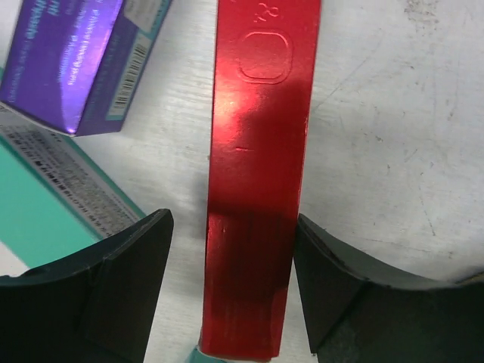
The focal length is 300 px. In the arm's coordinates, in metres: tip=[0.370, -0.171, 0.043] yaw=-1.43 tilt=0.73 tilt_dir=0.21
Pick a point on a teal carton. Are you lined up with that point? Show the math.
Teal carton: at (61, 204)
Spot straight below the gripper: (230, 219)
Error right in the image ≈ -0.076 m
Error up in the image ≈ 0.010 m
Image right, in the arm's axes = (cos(yaw), sin(yaw)) = (cos(-1.43), sin(-1.43)) = (0.140, -0.990)
Image up, in the arm's axes = (-sin(yaw), cos(yaw)) = (0.990, 0.140)
Move = error right × image right + error up × image up = -0.076 × (0.140, -0.990) + 0.010 × (0.990, 0.140) = (-0.001, 0.077) m
Target = tip + move = (0.370, -0.171) + (-0.001, 0.077) = (0.369, -0.094) m
Length of the move = √((-0.001)² + 0.077²) = 0.077 m
Lined up (within 0.02 m)? 0.077 ≥ 0.02, so no
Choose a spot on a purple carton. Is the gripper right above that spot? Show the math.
Purple carton: at (79, 53)
Spot straight below the gripper: (230, 219)
Error right in the image ≈ -0.060 m
Error up in the image ≈ 0.075 m
Image right, in the arm's axes = (cos(yaw), sin(yaw)) = (cos(-1.43), sin(-1.43)) = (0.140, -0.990)
Image up, in the arm's axes = (-sin(yaw), cos(yaw)) = (0.990, 0.140)
Move = error right × image right + error up × image up = -0.060 × (0.140, -0.990) + 0.075 × (0.990, 0.140) = (0.066, 0.070) m
Target = tip + move = (0.370, -0.171) + (0.066, 0.070) = (0.436, -0.101) m
Length of the move = √(0.066² + 0.070²) = 0.096 m
Lined up (within 0.02 m)? 0.096 ≥ 0.02, so no
